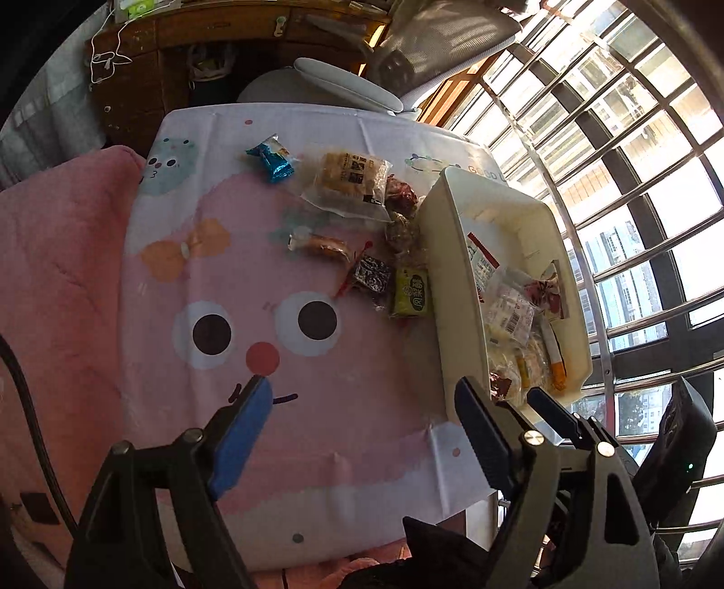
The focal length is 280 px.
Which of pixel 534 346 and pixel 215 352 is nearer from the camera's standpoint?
pixel 215 352

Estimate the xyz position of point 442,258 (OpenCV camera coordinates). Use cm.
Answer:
(9.6, -5.6, 31.2)

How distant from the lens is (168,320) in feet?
0.790

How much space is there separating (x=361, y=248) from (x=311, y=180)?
11.9cm

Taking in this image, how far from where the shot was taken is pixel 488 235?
1.367 feet

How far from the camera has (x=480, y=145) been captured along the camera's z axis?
520 millimetres

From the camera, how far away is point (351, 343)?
0.980 feet

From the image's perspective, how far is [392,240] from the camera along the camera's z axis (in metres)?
0.322

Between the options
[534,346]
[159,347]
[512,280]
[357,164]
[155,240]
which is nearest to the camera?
[159,347]

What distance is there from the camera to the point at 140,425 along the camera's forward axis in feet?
0.656

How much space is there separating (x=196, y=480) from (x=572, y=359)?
18.88 inches

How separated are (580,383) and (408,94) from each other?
667mm

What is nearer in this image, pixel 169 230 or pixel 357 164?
pixel 169 230

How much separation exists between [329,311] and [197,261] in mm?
161

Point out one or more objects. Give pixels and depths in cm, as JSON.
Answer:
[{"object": "green packet", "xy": [410, 292], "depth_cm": 31.7}]

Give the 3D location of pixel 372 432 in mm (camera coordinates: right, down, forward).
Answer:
(12, 135, 278)

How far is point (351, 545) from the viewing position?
0.758 ft

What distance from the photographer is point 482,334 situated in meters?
0.247
